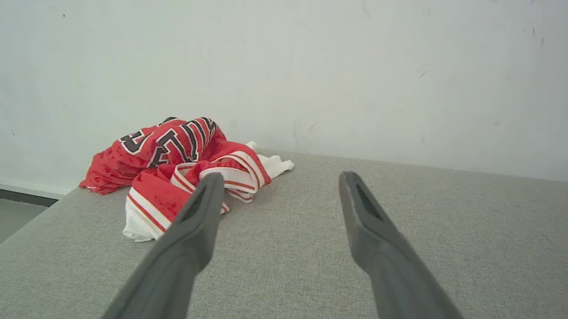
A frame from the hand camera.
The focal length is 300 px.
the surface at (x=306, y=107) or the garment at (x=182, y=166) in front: the garment at (x=182, y=166)
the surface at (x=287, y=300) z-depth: 255 mm
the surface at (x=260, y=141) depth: 680 mm
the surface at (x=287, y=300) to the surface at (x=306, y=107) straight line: 424 mm
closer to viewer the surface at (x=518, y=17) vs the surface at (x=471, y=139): the surface at (x=518, y=17)
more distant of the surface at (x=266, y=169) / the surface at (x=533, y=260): the surface at (x=266, y=169)
